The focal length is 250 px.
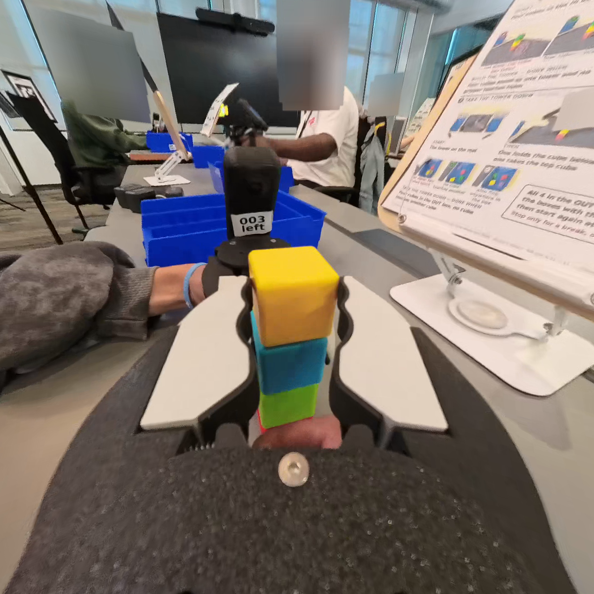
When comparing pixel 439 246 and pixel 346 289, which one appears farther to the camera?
pixel 439 246

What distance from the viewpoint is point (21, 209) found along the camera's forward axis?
10.131 feet

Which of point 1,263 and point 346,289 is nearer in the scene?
point 346,289

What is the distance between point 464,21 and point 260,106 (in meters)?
3.951

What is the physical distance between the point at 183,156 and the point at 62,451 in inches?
46.50

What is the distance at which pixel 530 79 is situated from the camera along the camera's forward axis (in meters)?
0.255

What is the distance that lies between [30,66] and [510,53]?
5.539m

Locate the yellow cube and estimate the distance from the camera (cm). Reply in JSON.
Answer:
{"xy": [292, 295], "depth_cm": 12.1}

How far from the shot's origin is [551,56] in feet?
0.805

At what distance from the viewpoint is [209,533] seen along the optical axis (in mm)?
41

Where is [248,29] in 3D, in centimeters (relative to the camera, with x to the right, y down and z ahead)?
(-57.7, -318.4, 297.0)

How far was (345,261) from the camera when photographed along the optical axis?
512 millimetres

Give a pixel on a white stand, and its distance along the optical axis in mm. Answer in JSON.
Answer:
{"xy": [498, 337], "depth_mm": 329}

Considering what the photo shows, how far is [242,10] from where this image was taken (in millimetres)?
3545

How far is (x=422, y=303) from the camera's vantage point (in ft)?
1.274

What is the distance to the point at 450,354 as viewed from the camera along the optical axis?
310 mm

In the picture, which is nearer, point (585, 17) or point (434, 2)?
point (585, 17)

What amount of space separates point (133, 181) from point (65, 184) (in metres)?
1.206

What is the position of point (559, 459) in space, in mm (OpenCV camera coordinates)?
(224, 139, 213)
